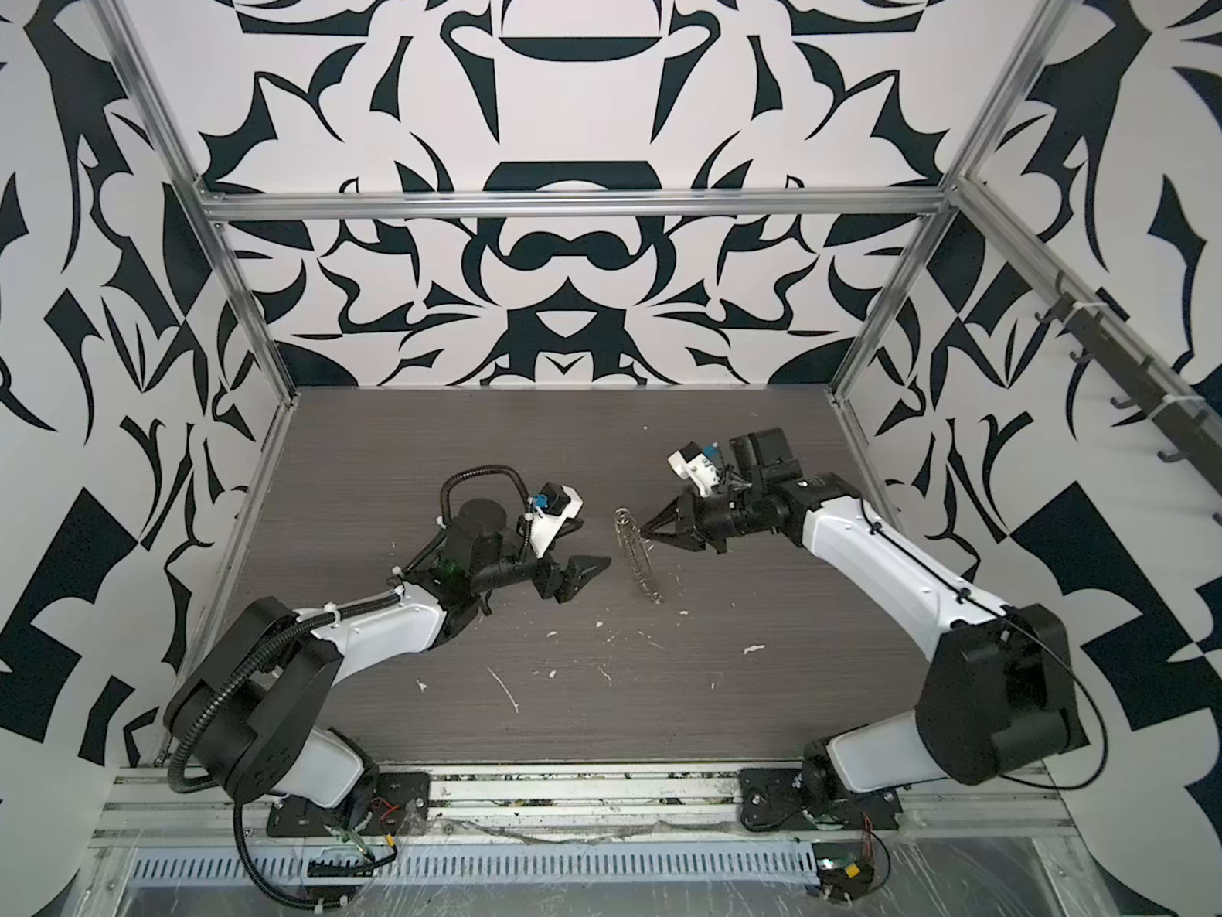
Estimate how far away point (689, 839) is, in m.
0.731
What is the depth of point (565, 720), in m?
0.827
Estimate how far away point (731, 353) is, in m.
1.216
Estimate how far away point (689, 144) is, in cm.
89.0
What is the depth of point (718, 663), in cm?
87.6
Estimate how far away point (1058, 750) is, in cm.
44.9
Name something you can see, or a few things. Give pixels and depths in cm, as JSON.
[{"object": "white slotted cable duct", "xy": [715, 860], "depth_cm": 72.2}]
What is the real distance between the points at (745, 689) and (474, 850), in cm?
42.7
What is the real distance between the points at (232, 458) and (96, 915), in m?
0.622
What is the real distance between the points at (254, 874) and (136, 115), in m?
1.003
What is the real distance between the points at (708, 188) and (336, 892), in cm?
111.1
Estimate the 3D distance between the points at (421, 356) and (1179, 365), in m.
1.101
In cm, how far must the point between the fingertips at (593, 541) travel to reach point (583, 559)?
7.0
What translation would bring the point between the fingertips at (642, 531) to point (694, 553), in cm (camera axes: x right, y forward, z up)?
6.3, -3.7, -2.5
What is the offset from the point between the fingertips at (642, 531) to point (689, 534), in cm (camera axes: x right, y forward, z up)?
4.2, -9.3, 0.9
